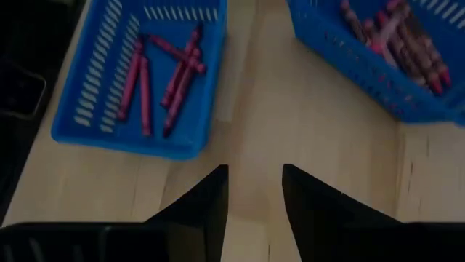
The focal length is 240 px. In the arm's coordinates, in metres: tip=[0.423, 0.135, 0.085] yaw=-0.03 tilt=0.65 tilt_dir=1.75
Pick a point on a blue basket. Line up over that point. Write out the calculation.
Blue basket: pixel (120, 19)
Spot straight below the gripper: (264, 184)
Offset right in the picture: about -0.126 m
Offset up in the picture: about 0.146 m
Picture right, in the arm's axes = (cos(yaw), sin(yaw)) = (cos(-0.03), sin(-0.03)) = (1.000, -0.030)
Picture up, in the arm's axes = (-sin(yaw), cos(yaw)) = (0.030, 1.000)
Move = offset right * picture right + offset up * picture up = -0.126 * (1.000, -0.030) + 0.146 * (0.030, 1.000) = (-0.122, 0.150) m
Target = tip + move = (0.423, 0.135) + (-0.122, 0.150) = (0.301, 0.285) m
Distance to move = sqrt((-0.122)^2 + 0.150^2) = 0.193 m
Lined up before moving (within 0.02 m)? 0.193 >= 0.02, so no
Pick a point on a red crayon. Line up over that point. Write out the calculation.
Red crayon: pixel (170, 91)
Spot straight below the gripper: (264, 184)
Offset right in the picture: about -0.081 m
Offset up in the picture: about 0.082 m
Picture right, in the arm's axes = (cos(yaw), sin(yaw)) = (cos(-0.03), sin(-0.03)) = (1.000, -0.030)
Picture up, in the arm's axes = (-sin(yaw), cos(yaw)) = (0.030, 1.000)
Move = offset right * picture right + offset up * picture up = -0.081 * (1.000, -0.030) + 0.082 * (0.030, 1.000) = (-0.079, 0.084) m
Target = tip + move = (0.423, 0.135) + (-0.079, 0.084) = (0.344, 0.219) m
Distance to move = sqrt((-0.079)^2 + 0.084^2) = 0.115 m
Lined up before moving (within 0.02 m)? 0.115 >= 0.02, so no
